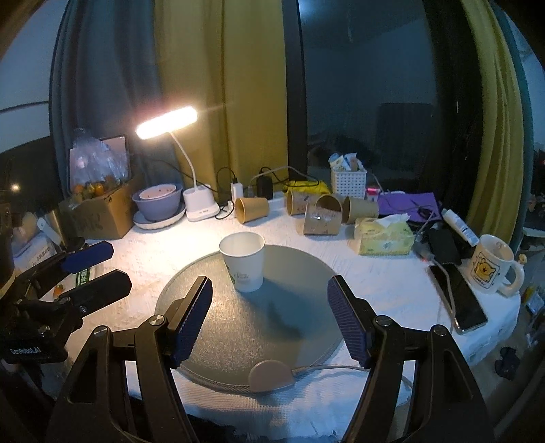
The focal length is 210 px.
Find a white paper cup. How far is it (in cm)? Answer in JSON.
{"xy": [243, 261], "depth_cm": 29.3}
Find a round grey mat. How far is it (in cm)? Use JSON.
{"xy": [307, 327], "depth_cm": 26.1}
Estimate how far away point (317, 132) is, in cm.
65.8
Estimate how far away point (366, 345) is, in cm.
6.2
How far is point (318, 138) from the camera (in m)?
0.669
